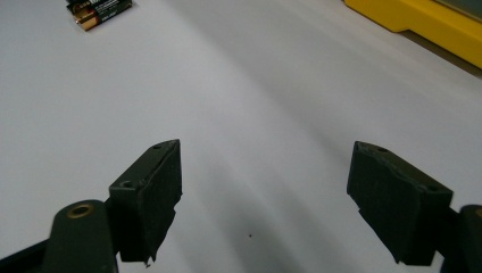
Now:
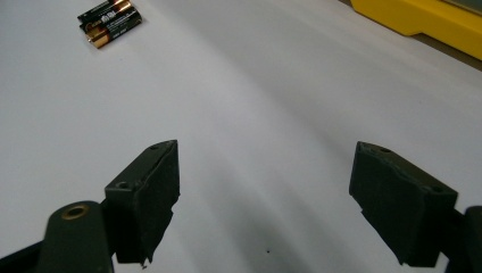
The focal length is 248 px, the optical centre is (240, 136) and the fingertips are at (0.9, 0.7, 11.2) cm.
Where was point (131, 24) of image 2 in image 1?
[121, 7]
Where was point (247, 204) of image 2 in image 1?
[242, 202]
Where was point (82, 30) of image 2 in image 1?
[69, 10]
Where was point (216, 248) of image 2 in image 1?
[210, 246]
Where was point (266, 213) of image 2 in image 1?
[261, 212]
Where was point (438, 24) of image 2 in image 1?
[424, 22]
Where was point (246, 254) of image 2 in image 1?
[239, 252]
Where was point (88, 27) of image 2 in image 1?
[75, 8]
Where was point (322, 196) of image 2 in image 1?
[318, 195]
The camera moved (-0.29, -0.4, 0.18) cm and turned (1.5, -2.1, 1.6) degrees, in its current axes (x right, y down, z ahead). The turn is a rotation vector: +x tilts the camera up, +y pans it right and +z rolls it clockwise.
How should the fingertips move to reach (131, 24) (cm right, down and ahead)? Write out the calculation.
In image 1: (121, 7)
Lens distortion: small
With the camera's turn undone = (121, 7) rotated by (-1.5, 2.1, -1.6) degrees = (130, 20)
Disparity in y = 20 - 24 = -4 px, too small to triangulate
Depth by eye ≈ 22.6 cm
Right of the camera ≈ -10.1 cm
Down from the camera ≈ -10.3 cm
From the fingertips = (right, down, depth) - fingertips = (-10.1, -10.3, 22.6) - (0.9, 0.7, 11.2) = (-11.0, -11.0, 11.4) cm
Would closing now pinch that exact spot? no
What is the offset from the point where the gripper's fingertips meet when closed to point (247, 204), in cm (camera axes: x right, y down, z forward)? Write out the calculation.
In image 1: (242, 202)
Lens distortion: small
With the camera's turn undone = (242, 202) rotated by (-1.5, 2.1, -1.6) degrees = (253, 209)
Disparity in x = 253 - 247 = 6 px, too small to triangulate
Depth by eye ≈ 13.3 cm
Right of the camera = (x - centre x) · depth / focal length = (247 - 240) · 13.3 / 248 = 0.4 cm
Down from the camera = (y - centre y) · depth / focal length = (204 - 136) · 13.3 / 248 = 3.6 cm
From the fingertips = (right, down, depth) - fingertips = (0.4, 3.6, 13.3) - (0.9, 0.7, 11.2) = (-0.5, 2.9, 2.1) cm
Would closing now pinch that exact spot? no
